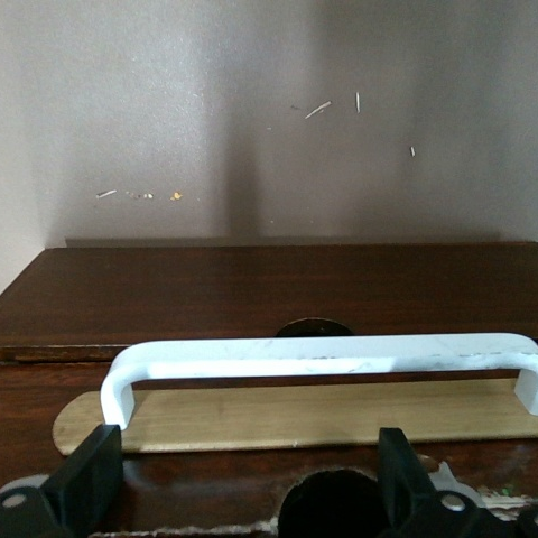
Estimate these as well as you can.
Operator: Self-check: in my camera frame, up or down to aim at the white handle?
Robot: In my own camera frame, to point at the white handle I have to go up.
